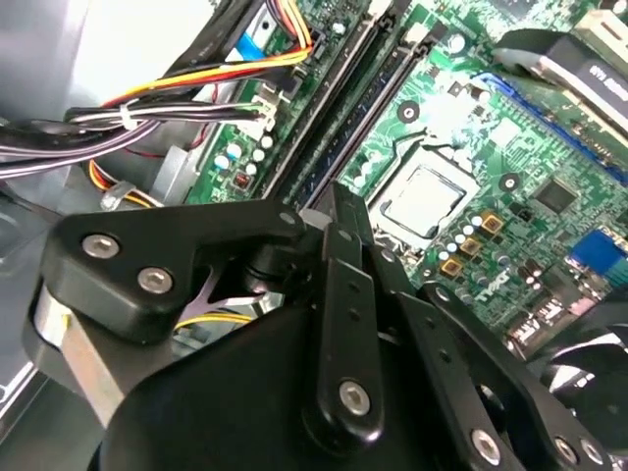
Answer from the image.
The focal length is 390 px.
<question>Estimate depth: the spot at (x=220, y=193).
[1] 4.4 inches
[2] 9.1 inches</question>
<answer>[2]</answer>
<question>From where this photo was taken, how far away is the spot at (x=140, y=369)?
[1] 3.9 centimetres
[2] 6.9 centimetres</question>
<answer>[2]</answer>
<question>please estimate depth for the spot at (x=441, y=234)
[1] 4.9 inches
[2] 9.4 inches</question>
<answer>[2]</answer>
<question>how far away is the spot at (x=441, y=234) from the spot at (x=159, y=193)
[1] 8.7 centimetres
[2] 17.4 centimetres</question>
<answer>[2]</answer>
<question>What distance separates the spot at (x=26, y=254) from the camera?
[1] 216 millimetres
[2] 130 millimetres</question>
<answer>[1]</answer>
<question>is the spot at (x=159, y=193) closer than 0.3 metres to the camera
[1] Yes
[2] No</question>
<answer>[1]</answer>
